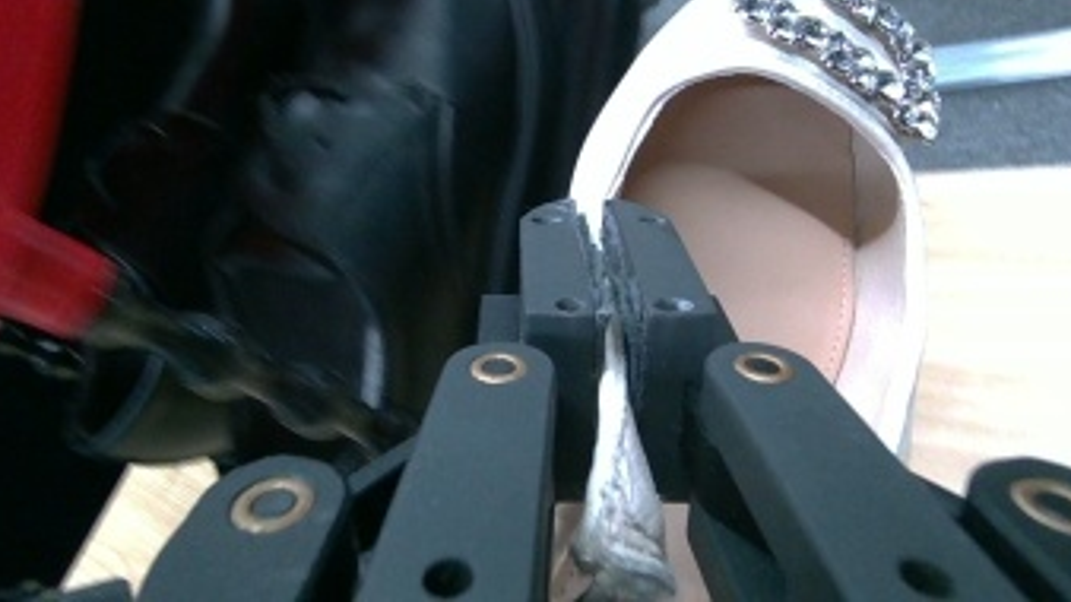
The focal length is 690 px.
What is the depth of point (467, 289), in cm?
25.1
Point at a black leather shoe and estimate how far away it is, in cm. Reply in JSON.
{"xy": [375, 245], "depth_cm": 23.0}
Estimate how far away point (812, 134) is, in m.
0.166
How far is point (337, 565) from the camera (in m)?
0.055
